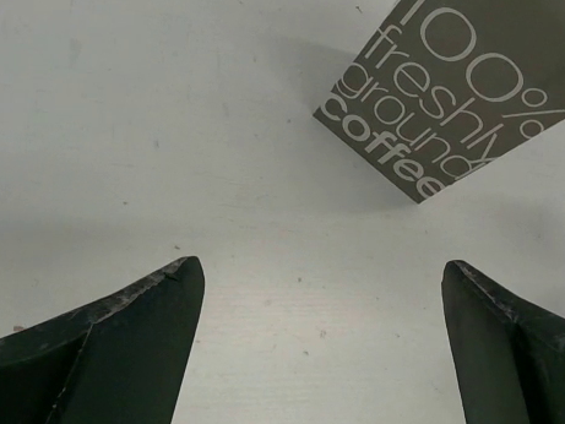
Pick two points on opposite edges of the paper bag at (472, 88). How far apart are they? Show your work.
Actual size ≈ 12.4 cm
Opposite edges: (394, 7), (523, 141)
Size in the image = √((523 − 394)² + (141 − 7)²) = 186 px
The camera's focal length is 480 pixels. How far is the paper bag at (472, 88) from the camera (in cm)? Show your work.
Distance = focal length × actual size ÷ size in the image = 480 × 12.4 ÷ 186 = 32.0 cm
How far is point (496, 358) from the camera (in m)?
0.10
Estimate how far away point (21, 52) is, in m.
0.34
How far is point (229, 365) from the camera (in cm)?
33.3
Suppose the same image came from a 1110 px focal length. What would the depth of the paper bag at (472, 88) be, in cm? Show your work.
Distance = focal length × actual size ÷ size in the image = 1110 × 12.4 ÷ 186 = 74.0 cm
